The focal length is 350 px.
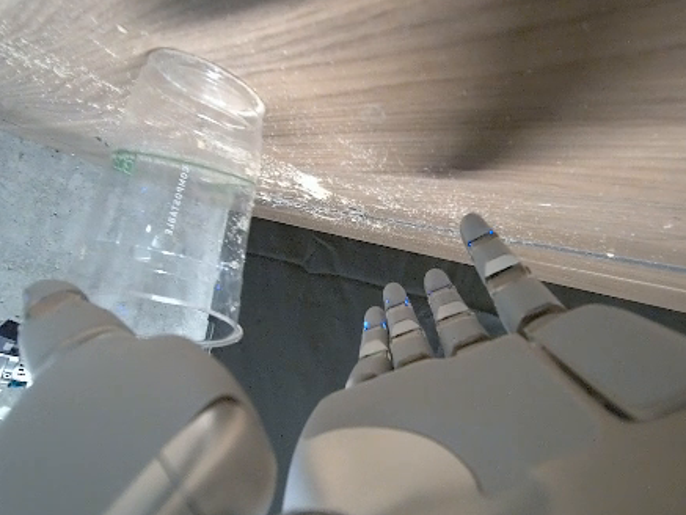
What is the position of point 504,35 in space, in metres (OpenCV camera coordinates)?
(0.047, -0.059, 0.104)

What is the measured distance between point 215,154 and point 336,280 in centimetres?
67.0

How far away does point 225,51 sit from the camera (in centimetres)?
16.2

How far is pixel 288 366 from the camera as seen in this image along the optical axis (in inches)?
35.28

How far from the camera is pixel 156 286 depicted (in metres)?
0.17

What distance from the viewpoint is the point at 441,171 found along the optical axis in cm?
22.3

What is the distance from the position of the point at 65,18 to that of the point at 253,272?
2.985 ft

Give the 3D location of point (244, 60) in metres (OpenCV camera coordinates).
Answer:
(-0.045, -0.082, 0.165)

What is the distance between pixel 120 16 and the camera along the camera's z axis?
16.1 centimetres

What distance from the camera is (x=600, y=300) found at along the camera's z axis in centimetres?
51.3

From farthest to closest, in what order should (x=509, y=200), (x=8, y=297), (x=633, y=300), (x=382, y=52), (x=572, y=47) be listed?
1. (x=8, y=297)
2. (x=633, y=300)
3. (x=509, y=200)
4. (x=382, y=52)
5. (x=572, y=47)

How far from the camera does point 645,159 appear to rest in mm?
140

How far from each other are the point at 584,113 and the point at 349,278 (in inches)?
27.48

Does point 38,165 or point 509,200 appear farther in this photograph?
point 38,165

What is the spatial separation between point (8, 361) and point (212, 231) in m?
0.45

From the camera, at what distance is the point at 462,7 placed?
0.10 metres

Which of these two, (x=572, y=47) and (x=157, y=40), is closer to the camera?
(x=572, y=47)

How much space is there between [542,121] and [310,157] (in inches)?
7.00

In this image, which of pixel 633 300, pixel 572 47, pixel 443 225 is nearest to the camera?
pixel 572 47

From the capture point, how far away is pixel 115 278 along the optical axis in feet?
0.55

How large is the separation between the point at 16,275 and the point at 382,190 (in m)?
0.96

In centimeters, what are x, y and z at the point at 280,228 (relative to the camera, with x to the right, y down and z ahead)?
(-18.0, -7.4, 101.9)

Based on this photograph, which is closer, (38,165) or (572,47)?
(572,47)
